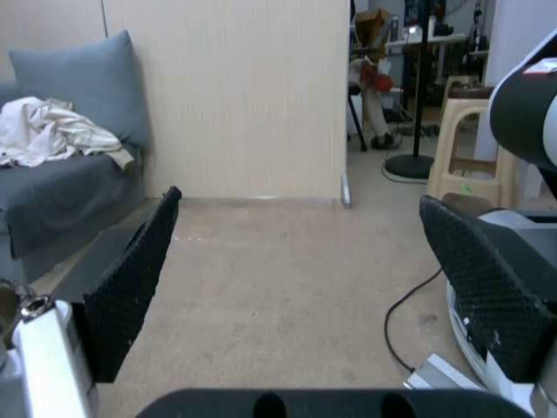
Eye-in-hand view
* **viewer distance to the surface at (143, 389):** 67.5 cm
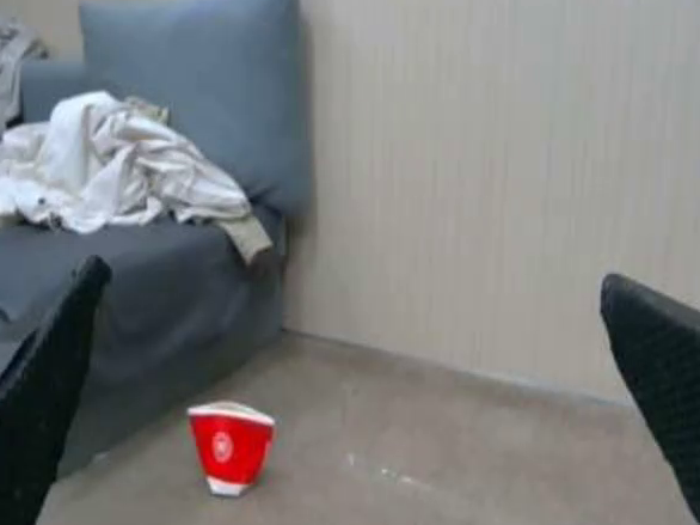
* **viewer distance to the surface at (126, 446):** 109.4 cm
